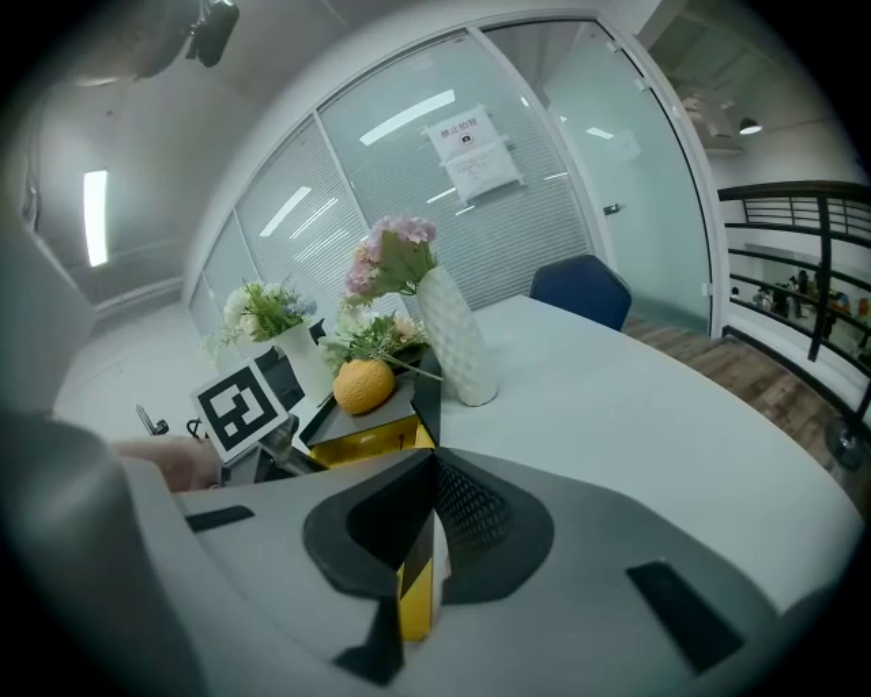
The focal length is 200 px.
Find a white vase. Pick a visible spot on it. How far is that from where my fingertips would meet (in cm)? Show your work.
Where the fingertips would meet: at (422, 444), depth: about 10.7 cm
White vase: at (449, 320), depth: about 25.6 cm
Ahead = object depth - fingertip depth = 25.6 - 10.7 = 14.9 cm
Right of the fingertips: about 2.5 cm
Down from the fingertips: about -8.7 cm
Straight-line distance = sqrt(ahead^2 + right^2 + down^2) = sqrt(14.9^2 + 2.5^2 + (-8.7)^2) = 17.4 cm
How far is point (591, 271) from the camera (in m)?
0.693
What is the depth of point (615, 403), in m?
0.184
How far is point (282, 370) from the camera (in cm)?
149.5
